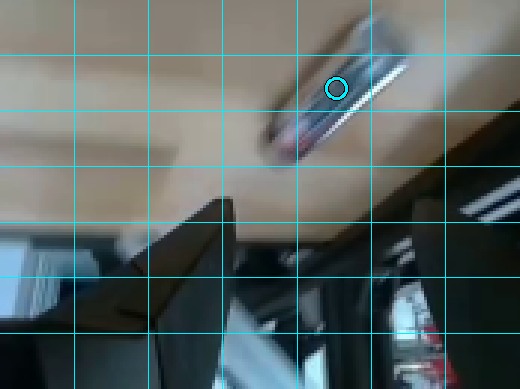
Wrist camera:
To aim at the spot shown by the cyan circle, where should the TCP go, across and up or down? right 0.1 inches / up 0.9 inches
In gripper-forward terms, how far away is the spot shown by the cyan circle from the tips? 1.0 inches
